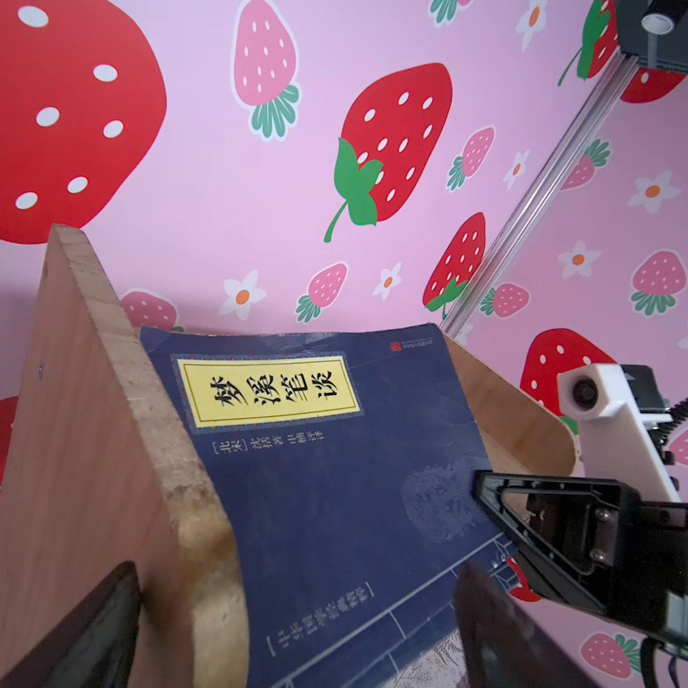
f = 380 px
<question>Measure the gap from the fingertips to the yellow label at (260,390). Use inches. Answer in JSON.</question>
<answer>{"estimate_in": 3.9}</answer>
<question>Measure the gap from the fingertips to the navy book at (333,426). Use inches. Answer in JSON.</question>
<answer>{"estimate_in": 4.0}</answer>
